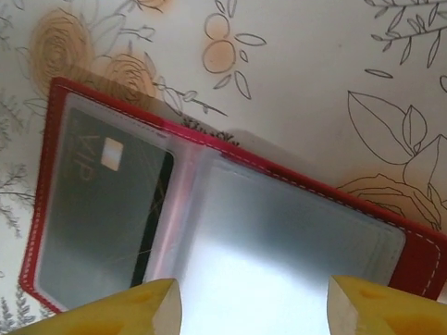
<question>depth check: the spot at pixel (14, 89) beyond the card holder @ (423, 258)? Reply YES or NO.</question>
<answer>YES</answer>
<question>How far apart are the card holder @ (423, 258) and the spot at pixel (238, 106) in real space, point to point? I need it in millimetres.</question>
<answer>It comes to 73 mm.</answer>
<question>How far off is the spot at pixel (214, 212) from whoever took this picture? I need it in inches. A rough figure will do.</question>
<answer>Around 5 in.</answer>
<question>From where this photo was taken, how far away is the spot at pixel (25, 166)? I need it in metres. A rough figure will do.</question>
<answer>Roughly 0.18 m from the viewpoint.</answer>
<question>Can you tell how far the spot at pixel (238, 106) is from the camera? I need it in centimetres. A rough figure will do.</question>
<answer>About 12 cm.</answer>
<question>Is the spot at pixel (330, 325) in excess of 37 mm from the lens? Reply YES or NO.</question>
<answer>YES</answer>
